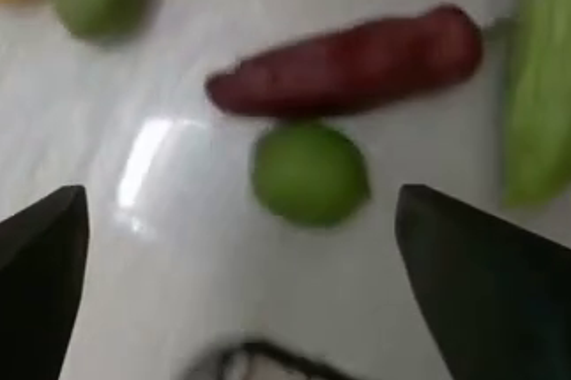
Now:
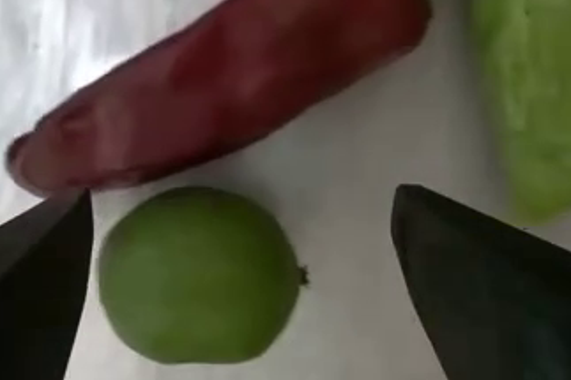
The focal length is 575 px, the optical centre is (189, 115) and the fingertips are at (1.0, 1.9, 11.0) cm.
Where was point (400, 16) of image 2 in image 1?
[465, 55]
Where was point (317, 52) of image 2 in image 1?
[412, 62]
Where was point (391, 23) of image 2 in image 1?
[459, 57]
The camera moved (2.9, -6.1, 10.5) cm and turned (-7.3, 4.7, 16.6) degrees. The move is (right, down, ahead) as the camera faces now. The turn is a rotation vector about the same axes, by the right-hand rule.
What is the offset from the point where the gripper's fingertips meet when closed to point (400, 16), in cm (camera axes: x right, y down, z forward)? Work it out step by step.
Match in image 1: (465, 55)
Lens distortion: small
With the camera's turn undone = (465, 55) rotated by (7.3, -4.7, -16.6) degrees = (378, -86)
Shift in y = -86 − 16 = -102 px
Pixels from centre = -86 − 115 = -201 px
Depth = (focal length × move down − pixels from centre × move ahead) / shift = (575 × (-6.1) − (-201) × 10.5) / (-102) = (-3507.5 − (-2110.5)) / (-102) = -1397 / (-102) = 13.7 cm
Right of the camera = (x − centre x) × depth / focal length = (400 − 189) × 13.7 / 575 = 5.0 cm
Down from the camera = (y − centre y) × depth / focal length = (16 − 115) × 13.7 / 575 = -2.4 cm
Offset = (right, down, depth) − fingertips = (5.0, -2.4, 13.7) − (1.0, 1.9, 11.0) = (4.0, -4.3, 2.7) cm
Between the fingers? no
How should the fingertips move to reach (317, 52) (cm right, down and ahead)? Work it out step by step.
Match in image 1: (412, 62)
Lens distortion: small
With the camera's turn undone = (412, 62) rotated by (7.3, -4.7, -16.6) degrees = (330, -65)
Shift in y = -65 − 52 = -117 px
Pixels from centre = -65 − 115 = -180 px
Depth = (focal length × move down − pixels from centre × move ahead) / shift = (575 × (-6.1) − (-180) × 10.5) / (-117) = (-3507.5 − (-1890)) / (-117) = -1617.5 / (-117) = 13.8 cm
Right of the camera = (x − centre x) × depth / focal length = (317 − 189) × 13.8 / 575 = 3.1 cm
Down from the camera = (y − centre y) × depth / focal length = (52 − 115) × 13.8 / 575 = -1.5 cm
Offset = (right, down, depth) − fingertips = (3.1, -1.5, 13.8) − (1.0, 1.9, 11.0) = (2.1, -3.4, 2.8) cm
Between the fingers? no
